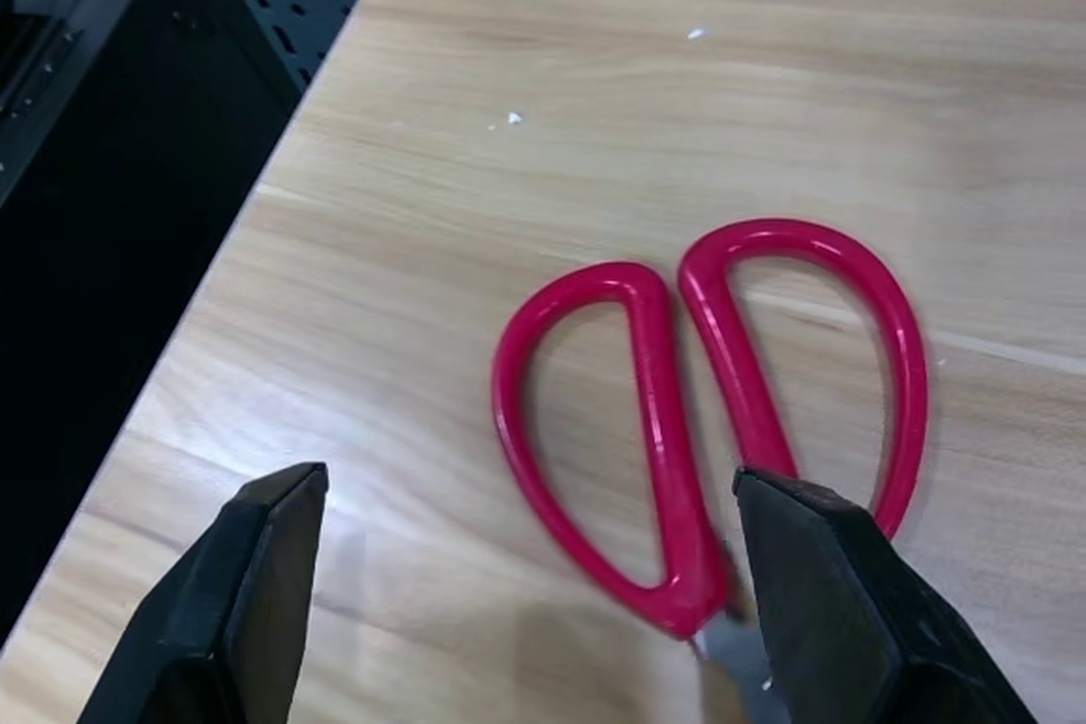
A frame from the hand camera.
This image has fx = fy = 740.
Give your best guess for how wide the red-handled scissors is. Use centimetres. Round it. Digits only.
4

